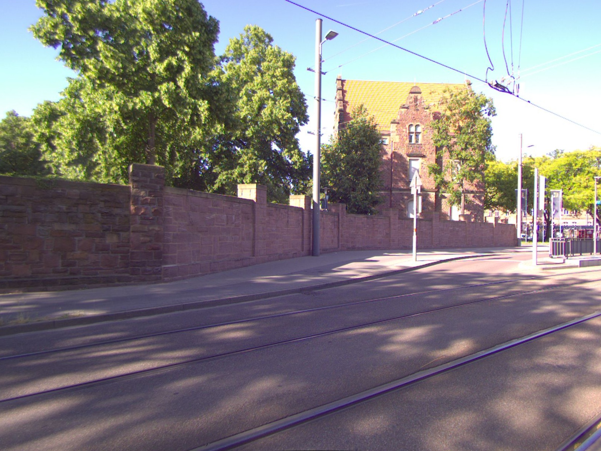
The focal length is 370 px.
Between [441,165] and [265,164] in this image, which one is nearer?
[265,164]

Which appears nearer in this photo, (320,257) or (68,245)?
(68,245)

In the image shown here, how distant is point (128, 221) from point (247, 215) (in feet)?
14.7

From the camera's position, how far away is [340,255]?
16723mm

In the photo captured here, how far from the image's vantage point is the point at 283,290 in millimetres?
8813

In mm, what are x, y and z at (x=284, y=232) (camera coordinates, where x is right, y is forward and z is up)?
(-625, 15333, -286)

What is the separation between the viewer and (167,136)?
805 inches

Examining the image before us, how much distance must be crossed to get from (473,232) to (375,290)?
83.9 feet

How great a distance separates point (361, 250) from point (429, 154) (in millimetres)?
27823

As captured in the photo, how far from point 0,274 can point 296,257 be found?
9.12 metres

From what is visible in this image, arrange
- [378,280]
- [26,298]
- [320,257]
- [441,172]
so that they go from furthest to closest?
[441,172] → [320,257] → [378,280] → [26,298]

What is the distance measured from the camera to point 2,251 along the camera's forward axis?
7.81 metres

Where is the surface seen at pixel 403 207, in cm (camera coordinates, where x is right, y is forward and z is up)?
(1214, 4285, 200)

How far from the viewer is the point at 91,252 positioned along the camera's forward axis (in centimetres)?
861

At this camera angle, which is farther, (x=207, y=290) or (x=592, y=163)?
(x=592, y=163)

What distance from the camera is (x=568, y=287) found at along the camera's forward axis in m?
9.56

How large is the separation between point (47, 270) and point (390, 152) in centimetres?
3936

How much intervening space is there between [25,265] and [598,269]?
18528 millimetres

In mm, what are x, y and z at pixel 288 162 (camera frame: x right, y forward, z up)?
(-1097, 36185, 5904)

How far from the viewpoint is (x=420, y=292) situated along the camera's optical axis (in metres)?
8.58

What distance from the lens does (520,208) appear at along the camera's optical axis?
41.9 meters

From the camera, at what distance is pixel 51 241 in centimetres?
826

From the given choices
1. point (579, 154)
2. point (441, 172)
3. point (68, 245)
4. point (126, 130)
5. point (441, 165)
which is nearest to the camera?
point (68, 245)
